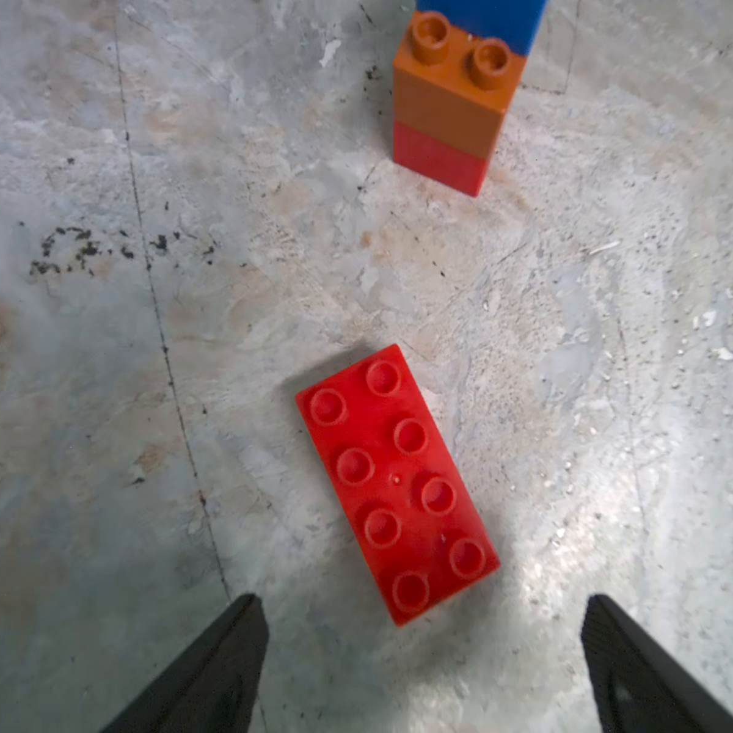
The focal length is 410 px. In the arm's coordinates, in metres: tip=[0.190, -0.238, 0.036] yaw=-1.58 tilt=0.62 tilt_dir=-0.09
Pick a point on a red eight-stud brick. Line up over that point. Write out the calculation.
Red eight-stud brick: at (397, 486)
Going straight down, the gripper lands at: (422, 589)
Offset right in the picture: about -0.007 m
Offset up in the picture: about 0.025 m
Picture right, in the arm's axes = (cos(yaw), sin(yaw)) = (cos(-1.58), sin(-1.58)) = (-0.009, -1.000)
Picture up, in the arm's axes = (-sin(yaw), cos(yaw)) = (1.000, -0.009)
Move = offset right * picture right + offset up * picture up = -0.007 * (-0.009, -1.000) + 0.025 * (1.000, -0.009) = (0.025, 0.007) m
Target = tip + move = (0.190, -0.238) + (0.025, 0.007) = (0.215, -0.231) m
Length of the move = sqrt(0.025^2 + 0.007^2) = 0.026 m
Already lined up (within 0.02 m)? 0.026 >= 0.02, so no
